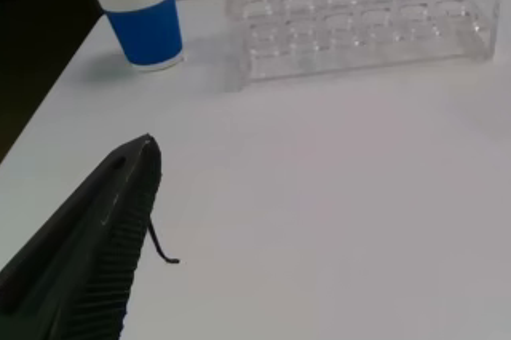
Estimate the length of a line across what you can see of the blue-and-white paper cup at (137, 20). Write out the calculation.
Actual size ≈ 6.2 cm
Endpoints: (112, 24), (177, 14)
Size in pixels = √((177 − 112)² + (24 − 14)²) = 66 px
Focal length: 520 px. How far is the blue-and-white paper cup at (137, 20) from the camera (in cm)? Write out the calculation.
Distance from the camera = focal length × actual size ÷ size in pixels = 520 × 6.2 ÷ 66 = 48.8 cm
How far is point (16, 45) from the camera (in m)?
2.57
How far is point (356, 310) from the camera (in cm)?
28.8
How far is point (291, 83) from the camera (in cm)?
47.9
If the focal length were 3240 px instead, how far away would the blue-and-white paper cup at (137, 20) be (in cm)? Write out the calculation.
Distance from the camera = focal length × actual size ÷ size in pixels = 3240 × 6.2 ÷ 66 = 304.4 cm
